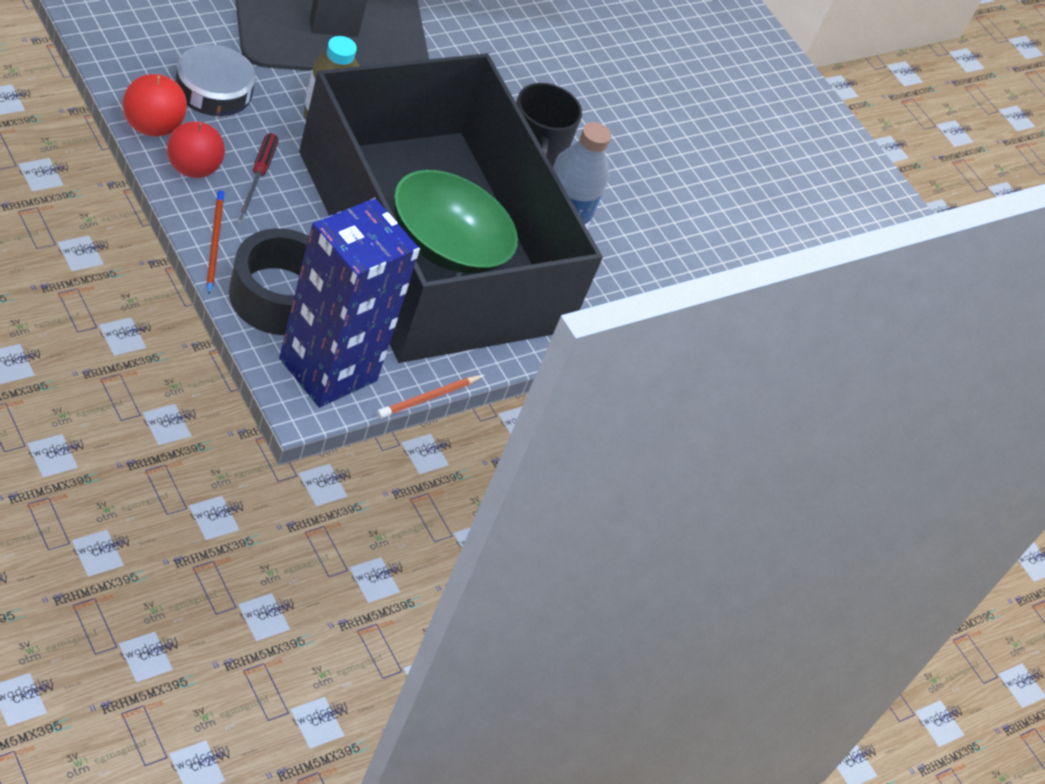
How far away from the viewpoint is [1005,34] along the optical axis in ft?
13.11

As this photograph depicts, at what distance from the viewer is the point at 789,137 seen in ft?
7.17

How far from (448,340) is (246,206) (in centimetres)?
26.2

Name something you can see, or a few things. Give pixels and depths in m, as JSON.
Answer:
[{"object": "pencil", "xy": [426, 396], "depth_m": 1.781}, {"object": "box", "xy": [347, 301], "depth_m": 1.628}]

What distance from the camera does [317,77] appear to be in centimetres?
186.8

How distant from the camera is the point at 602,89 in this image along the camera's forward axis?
2.15 m

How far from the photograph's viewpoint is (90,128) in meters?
3.11

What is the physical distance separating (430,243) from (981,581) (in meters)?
0.83

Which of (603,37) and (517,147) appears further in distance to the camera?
(603,37)

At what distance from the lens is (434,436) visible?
2.89m

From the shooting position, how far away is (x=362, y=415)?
175.7 cm

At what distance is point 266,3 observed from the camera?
2074mm

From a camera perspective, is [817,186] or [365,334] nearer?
[365,334]

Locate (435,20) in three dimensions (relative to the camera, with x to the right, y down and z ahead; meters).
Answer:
(-0.104, -0.446, 2.149)

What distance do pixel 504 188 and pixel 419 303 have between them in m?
0.28

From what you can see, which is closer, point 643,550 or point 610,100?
point 643,550

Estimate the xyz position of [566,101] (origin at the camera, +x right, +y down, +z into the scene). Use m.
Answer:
(0.049, -0.324, 1.996)

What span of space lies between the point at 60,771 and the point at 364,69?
1.08m
